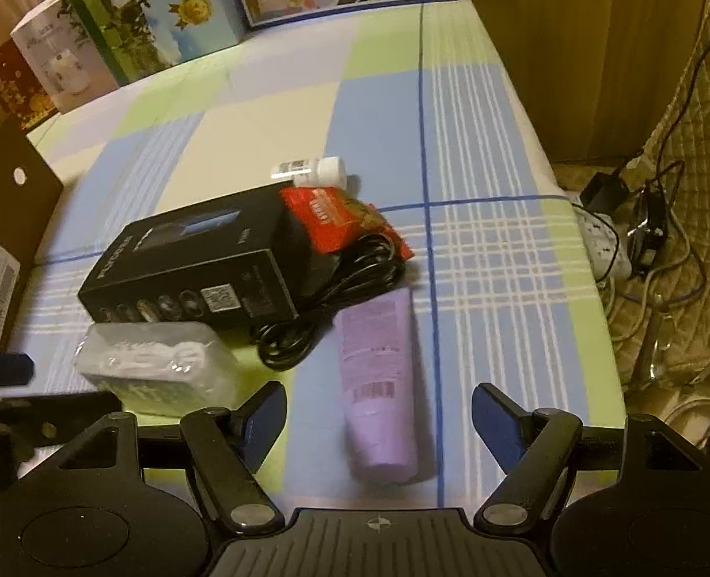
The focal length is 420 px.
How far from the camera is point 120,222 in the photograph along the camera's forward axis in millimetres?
339

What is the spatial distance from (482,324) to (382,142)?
166 millimetres

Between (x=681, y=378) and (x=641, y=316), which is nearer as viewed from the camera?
(x=681, y=378)

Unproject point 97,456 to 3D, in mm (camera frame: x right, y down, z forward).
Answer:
(-54, 34, 73)

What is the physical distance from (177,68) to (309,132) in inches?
12.23

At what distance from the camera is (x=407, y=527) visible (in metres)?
0.055

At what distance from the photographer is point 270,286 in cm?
20.6

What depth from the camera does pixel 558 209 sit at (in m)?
0.247

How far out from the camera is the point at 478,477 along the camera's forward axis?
17.8 cm

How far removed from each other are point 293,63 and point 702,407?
20.77 inches

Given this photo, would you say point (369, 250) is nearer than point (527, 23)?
Yes

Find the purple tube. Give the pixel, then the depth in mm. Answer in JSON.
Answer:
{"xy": [380, 378], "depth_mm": 189}

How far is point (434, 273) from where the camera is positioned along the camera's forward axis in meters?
0.242

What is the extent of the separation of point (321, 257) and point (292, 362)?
0.058 meters

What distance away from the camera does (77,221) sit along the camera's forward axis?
14.22 inches

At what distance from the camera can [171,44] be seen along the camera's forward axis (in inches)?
18.70

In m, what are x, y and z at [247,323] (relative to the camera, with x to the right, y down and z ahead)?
(-0.056, 0.018, 0.220)

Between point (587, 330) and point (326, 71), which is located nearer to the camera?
point (587, 330)
